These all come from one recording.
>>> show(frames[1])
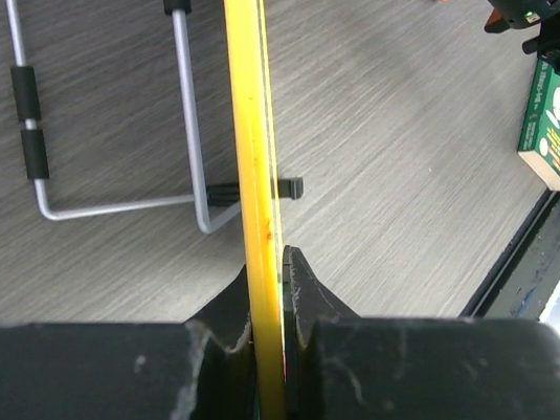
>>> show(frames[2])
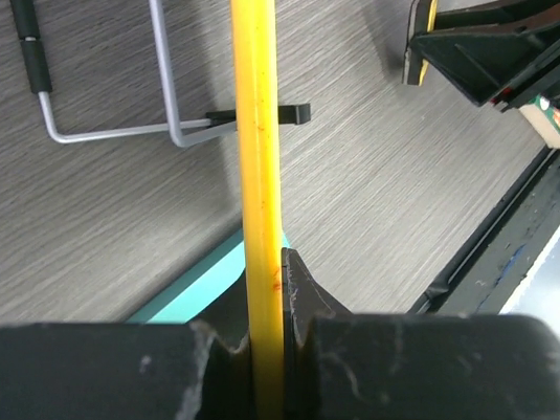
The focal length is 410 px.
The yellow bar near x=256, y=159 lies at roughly 68 mm from the camera.
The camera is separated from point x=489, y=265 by 533 mm.
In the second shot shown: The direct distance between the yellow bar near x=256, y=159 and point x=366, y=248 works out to 338 mm.
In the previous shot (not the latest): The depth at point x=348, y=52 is 350 mm.
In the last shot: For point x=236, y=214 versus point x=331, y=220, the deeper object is point x=331, y=220.
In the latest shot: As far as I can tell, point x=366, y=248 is 393 mm from the camera.
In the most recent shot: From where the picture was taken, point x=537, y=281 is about 626 mm away.
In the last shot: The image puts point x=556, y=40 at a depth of 283 mm.
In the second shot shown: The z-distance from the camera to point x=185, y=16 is 261 mm.
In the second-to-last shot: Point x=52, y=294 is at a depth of 227 mm.
